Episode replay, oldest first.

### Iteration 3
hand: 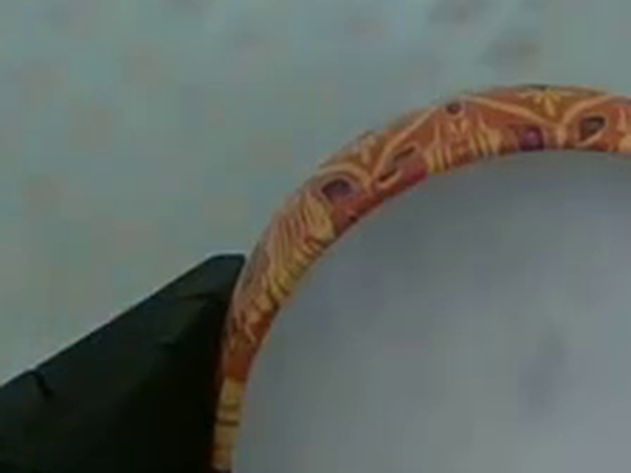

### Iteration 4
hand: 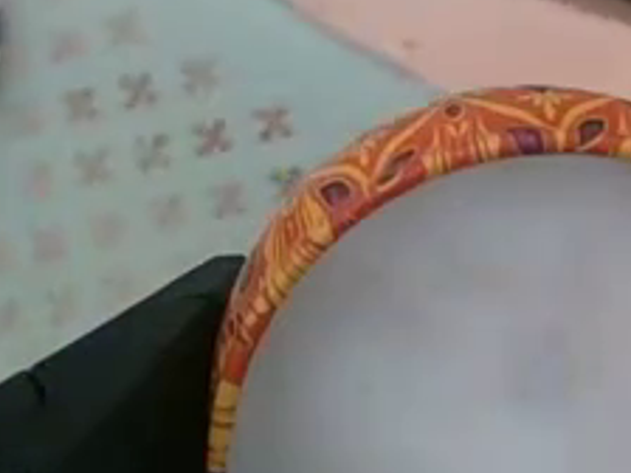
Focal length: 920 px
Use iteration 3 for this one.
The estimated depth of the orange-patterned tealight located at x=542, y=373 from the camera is 8 centimeters.
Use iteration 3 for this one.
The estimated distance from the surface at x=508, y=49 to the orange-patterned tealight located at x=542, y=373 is 7 centimeters.

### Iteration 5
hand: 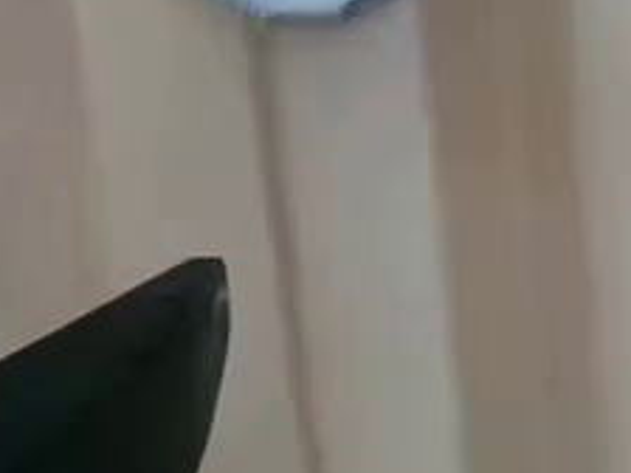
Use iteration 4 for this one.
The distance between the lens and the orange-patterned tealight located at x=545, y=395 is 8 centimeters.
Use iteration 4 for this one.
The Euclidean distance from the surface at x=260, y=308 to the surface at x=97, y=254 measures 10 centimeters.
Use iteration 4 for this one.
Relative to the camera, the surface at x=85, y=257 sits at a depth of 17 centimeters.
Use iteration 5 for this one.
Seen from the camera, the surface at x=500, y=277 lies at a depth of 21 centimeters.
